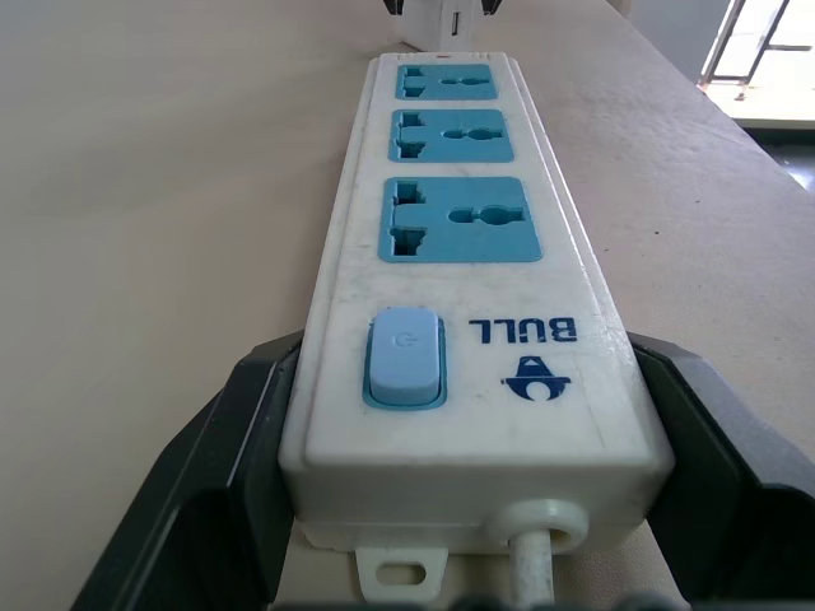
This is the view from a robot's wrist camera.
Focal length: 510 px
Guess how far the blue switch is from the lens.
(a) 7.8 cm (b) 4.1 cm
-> (a)
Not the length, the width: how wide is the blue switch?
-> 1.2 cm
